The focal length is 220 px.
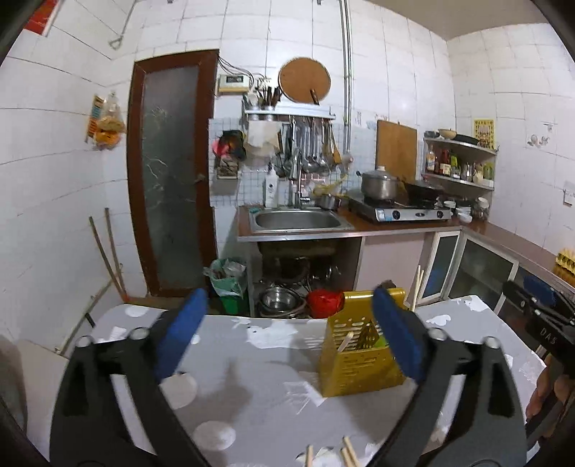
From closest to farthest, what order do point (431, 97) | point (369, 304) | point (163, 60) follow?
point (369, 304) → point (163, 60) → point (431, 97)

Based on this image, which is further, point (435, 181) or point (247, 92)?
point (435, 181)

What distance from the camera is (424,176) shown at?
164.3 centimetres

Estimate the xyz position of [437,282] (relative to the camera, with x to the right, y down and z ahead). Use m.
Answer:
(1.141, 0.404, 1.373)

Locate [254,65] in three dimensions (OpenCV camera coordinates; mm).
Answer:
(-223, -1092, 1184)

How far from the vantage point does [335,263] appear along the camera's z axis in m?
1.337

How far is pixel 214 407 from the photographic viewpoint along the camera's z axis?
24.7 centimetres

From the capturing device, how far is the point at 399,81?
1.391m

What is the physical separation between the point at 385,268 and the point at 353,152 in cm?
84.8

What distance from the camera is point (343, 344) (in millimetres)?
252

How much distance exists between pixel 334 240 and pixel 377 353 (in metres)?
0.924

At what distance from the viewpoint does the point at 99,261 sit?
1.121 metres

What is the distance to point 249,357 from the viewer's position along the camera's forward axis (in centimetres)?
35.9

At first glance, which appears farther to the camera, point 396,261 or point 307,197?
point 307,197

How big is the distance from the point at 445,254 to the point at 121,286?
2.445 meters

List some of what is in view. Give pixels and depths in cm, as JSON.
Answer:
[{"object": "grey table", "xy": [273, 388], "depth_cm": 29.7}, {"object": "yellow slotted plastic utensil basket", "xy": [359, 366], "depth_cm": 25.4}]

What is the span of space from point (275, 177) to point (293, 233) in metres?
0.552

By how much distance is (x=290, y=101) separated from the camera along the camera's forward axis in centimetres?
130.4
